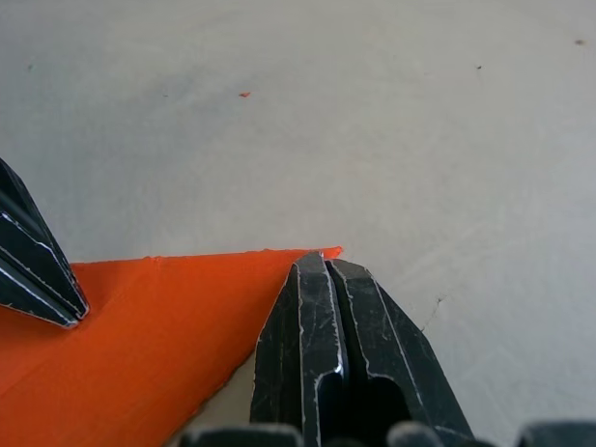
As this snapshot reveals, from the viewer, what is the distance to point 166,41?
0.17 metres

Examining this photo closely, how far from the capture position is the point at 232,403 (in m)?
0.09

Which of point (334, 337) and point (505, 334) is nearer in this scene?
point (334, 337)

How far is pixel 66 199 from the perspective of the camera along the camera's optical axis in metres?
0.13

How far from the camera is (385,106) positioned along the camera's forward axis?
141mm

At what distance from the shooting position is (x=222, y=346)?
0.312 ft

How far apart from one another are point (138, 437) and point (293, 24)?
0.17 m

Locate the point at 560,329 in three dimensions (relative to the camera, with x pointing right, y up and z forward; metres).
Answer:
(0.067, -0.027, 0.095)

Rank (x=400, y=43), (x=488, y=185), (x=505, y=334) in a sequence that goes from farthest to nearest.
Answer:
(x=400, y=43), (x=488, y=185), (x=505, y=334)

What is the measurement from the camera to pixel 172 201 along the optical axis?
12.3 cm

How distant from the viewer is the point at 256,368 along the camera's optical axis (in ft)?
0.21

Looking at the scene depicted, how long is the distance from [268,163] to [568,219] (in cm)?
9.6

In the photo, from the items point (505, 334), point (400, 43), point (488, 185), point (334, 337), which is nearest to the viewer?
point (334, 337)

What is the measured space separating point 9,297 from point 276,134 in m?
0.09

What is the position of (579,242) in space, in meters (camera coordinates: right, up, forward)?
(0.082, -0.006, 0.109)

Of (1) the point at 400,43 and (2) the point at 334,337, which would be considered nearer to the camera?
(2) the point at 334,337

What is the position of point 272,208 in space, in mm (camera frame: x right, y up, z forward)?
(-8, 5, 120)

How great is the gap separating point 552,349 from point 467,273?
27 mm

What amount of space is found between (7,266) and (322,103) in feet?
0.36

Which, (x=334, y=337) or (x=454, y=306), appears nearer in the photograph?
(x=334, y=337)

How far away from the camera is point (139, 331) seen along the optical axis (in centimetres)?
9.7

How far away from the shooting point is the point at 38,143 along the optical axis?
0.14 m
